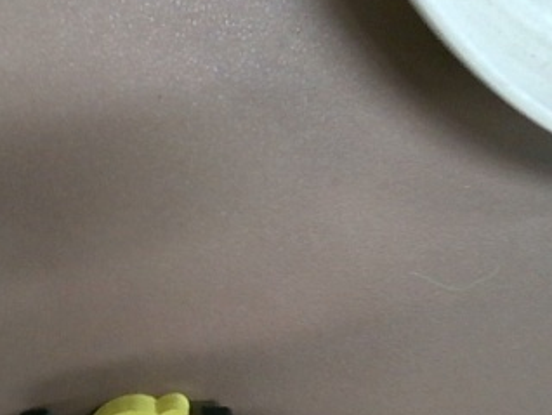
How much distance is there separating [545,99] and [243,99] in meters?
0.061

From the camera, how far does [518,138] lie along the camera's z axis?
0.169 meters

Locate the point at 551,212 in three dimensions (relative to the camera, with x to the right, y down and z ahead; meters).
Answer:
(0.066, 0.001, 0.175)

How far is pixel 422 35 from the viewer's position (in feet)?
0.518

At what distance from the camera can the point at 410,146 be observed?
0.532 feet

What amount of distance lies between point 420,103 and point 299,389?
0.242 ft

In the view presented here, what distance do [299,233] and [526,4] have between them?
70 millimetres

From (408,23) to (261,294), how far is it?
70mm

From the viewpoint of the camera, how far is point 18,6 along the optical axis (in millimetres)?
133

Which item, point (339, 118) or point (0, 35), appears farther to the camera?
point (339, 118)

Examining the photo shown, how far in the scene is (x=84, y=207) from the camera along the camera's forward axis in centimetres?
14.5

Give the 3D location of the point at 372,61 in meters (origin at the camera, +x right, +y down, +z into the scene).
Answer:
(0.021, -0.033, 0.156)

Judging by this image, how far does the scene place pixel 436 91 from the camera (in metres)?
0.161

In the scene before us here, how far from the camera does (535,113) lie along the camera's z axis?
0.140 m

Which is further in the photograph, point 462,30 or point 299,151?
point 299,151

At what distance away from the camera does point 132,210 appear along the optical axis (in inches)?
5.83

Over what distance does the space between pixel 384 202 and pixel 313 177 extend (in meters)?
0.018

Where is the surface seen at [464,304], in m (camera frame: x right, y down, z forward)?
(0.045, 0.024, 0.174)

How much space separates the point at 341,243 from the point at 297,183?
0.018 meters

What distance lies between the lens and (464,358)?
0.177 m
